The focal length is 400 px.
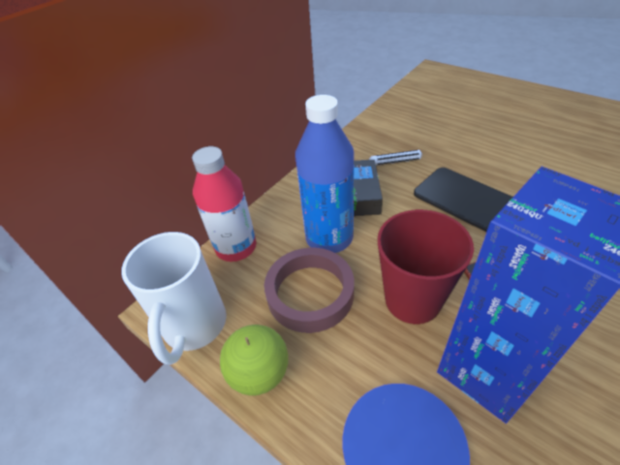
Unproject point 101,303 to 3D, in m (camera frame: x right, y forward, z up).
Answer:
(-0.427, 0.814, -0.146)

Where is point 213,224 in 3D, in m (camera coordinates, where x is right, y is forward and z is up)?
(-0.108, 0.447, 0.009)

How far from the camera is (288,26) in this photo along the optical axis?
0.920 m

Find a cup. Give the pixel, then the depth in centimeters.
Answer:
[421,255], 42.8 centimeters

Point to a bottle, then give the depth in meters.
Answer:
(325,177), 0.405 meters

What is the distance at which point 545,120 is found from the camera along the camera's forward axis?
65.2 centimetres

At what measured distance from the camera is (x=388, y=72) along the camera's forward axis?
6.938ft

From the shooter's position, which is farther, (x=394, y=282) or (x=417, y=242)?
(x=417, y=242)

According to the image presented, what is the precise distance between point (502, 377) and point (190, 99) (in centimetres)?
71.9

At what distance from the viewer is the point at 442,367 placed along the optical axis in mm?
366

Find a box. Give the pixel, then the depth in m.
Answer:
[533,289], 0.237 m

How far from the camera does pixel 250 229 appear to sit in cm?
48.1

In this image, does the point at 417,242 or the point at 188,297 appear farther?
the point at 417,242

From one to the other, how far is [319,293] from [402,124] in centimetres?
36.8

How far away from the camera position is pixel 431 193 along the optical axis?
1.773ft

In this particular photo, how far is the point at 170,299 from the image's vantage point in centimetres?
35.0

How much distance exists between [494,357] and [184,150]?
710 mm

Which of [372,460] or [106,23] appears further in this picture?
[106,23]

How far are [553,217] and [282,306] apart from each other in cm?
26.5

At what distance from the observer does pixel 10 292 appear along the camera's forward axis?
126.9cm
